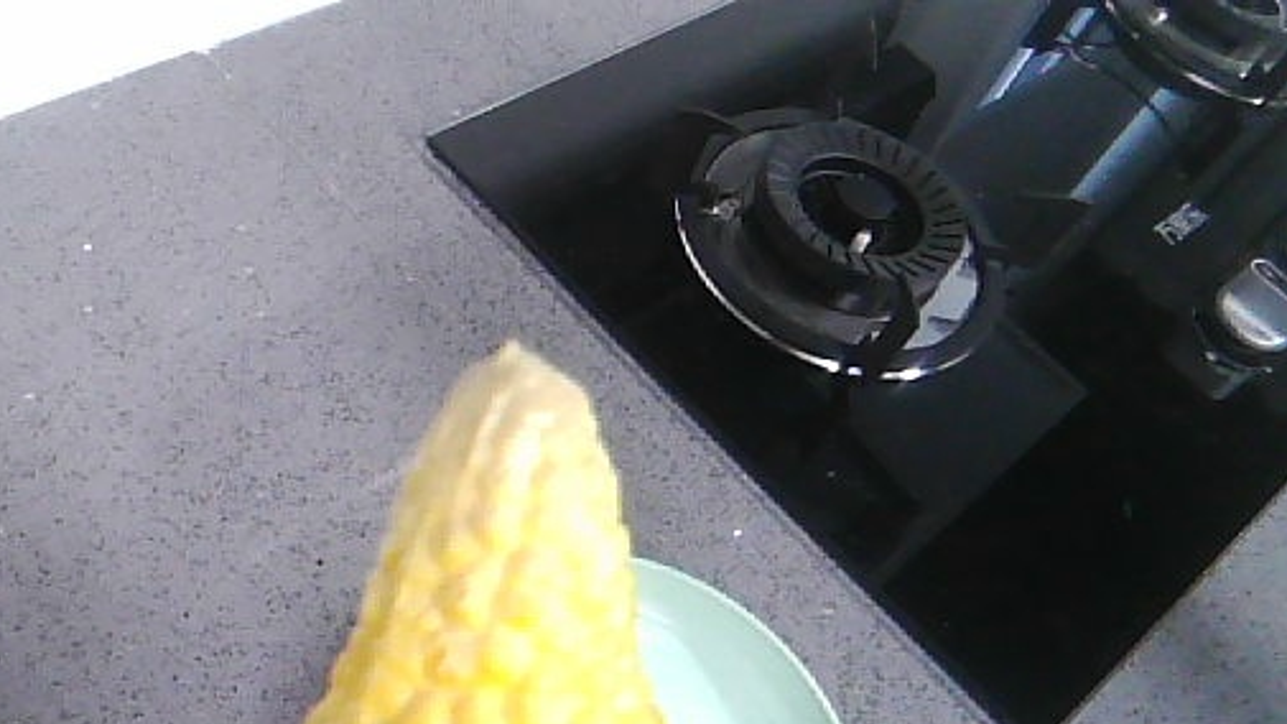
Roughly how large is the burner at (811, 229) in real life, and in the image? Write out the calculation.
Physical size ≈ 16.2 cm
Endpoints: (697, 172), (989, 318)
Size in pixels = sqrt((989 - 697)^2 + (318 - 172)^2) = 326 px
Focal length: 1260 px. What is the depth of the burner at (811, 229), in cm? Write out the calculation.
Depth = focal length * physical size / size in pixels = 1260 * 16.2 / 326 = 62.6 cm
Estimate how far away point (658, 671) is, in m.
0.497
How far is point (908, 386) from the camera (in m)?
0.610
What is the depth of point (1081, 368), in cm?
64.3
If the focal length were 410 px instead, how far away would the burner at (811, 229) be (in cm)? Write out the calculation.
Depth = focal length * physical size / size in pixels = 410 * 16.2 / 326 = 20.4 cm
